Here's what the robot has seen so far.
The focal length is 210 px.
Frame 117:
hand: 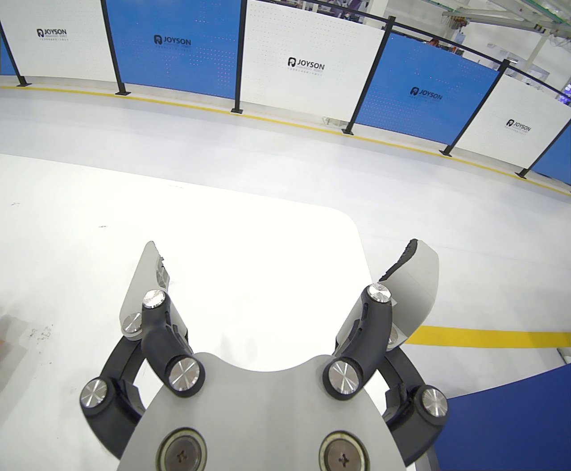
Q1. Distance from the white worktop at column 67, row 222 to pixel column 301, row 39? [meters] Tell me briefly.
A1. Around 2.59 m.

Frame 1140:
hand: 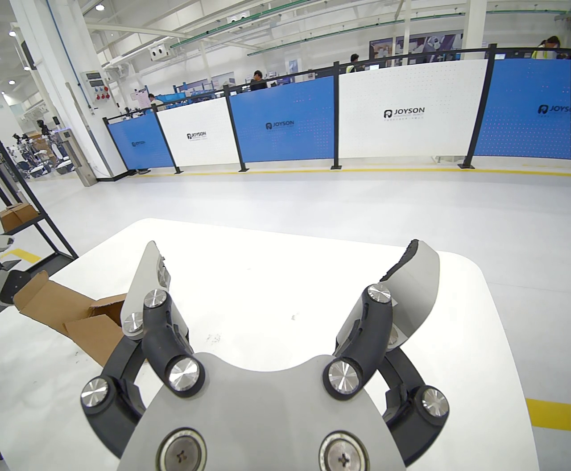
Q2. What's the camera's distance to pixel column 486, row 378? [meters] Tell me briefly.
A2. Estimated at 0.23 m.

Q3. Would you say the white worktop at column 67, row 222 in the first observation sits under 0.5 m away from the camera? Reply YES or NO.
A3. YES.

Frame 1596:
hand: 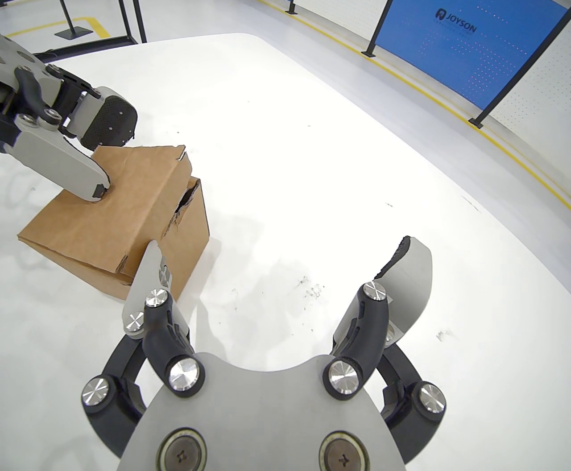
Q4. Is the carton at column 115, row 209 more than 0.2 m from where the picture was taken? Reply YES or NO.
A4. NO.

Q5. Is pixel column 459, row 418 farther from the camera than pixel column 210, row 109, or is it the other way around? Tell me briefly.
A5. I'd go with pixel column 210, row 109.

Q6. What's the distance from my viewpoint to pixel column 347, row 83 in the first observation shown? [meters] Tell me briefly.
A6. 2.19 m or so.

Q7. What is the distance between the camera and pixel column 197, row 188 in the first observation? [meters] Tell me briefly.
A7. Estimated at 0.44 m.

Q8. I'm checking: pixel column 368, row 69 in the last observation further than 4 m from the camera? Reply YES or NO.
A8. NO.

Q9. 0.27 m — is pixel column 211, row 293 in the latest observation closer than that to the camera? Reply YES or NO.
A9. YES.

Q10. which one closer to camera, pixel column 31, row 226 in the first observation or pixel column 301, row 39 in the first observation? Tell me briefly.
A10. Pixel column 31, row 226 in the first observation is the nearer one.

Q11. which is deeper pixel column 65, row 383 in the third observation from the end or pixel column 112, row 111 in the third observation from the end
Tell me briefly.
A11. That's pixel column 112, row 111 in the third observation from the end.

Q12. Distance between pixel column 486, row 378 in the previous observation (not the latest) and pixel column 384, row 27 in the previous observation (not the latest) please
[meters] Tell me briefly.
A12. approx 4.97 m

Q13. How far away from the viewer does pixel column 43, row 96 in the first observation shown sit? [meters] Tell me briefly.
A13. It's roughly 2.19 m from the lens.

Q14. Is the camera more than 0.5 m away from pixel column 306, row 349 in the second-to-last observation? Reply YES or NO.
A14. NO.

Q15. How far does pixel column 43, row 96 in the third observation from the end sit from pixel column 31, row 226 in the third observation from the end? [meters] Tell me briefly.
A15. I'd say 3.16 m.

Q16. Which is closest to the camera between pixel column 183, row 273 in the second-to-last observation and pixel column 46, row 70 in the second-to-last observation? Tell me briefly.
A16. The closer one is pixel column 183, row 273 in the second-to-last observation.

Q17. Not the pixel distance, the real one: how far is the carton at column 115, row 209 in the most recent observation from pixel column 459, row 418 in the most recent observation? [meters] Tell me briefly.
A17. It comes to 0.32 m.

